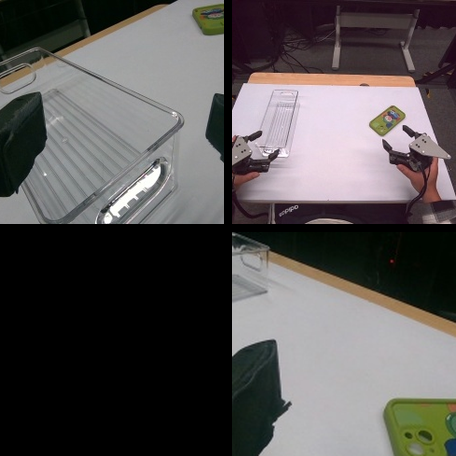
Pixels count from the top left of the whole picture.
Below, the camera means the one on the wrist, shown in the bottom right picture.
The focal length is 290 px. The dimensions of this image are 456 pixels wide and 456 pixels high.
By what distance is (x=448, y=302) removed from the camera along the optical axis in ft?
5.808

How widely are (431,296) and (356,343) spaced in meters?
1.542

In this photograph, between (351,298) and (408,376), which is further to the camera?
(351,298)

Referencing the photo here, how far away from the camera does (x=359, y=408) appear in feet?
0.940

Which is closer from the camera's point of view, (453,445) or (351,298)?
(453,445)

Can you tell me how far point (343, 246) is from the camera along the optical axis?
1594mm

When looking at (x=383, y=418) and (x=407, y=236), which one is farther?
(x=407, y=236)

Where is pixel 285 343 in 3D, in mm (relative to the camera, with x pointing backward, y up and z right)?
(-366, 1, -71)

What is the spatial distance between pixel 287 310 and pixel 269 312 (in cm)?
2.6

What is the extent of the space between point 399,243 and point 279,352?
6.056 feet

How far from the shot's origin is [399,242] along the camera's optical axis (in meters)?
1.979

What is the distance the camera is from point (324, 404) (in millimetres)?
286

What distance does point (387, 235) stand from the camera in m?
1.922

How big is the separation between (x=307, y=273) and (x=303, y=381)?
0.385 metres

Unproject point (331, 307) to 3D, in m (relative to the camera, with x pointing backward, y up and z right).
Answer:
(-0.472, 0.060, -0.020)

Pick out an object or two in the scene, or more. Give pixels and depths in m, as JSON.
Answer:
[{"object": "case", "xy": [453, 440], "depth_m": 0.247}]

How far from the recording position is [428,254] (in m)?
1.729

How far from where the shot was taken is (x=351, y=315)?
457 millimetres
